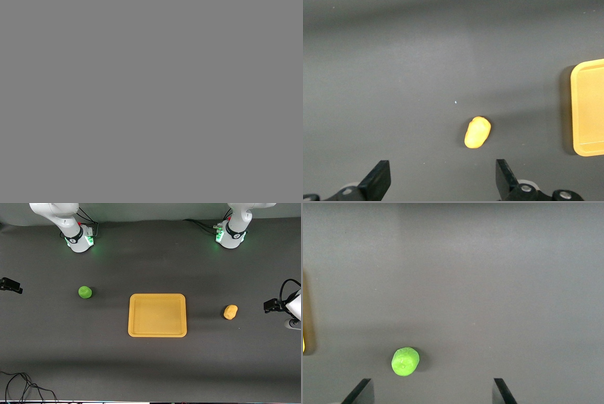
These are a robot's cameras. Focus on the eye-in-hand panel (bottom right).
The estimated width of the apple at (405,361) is 7.1 centimetres.
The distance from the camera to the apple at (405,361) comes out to 53.8 centimetres.
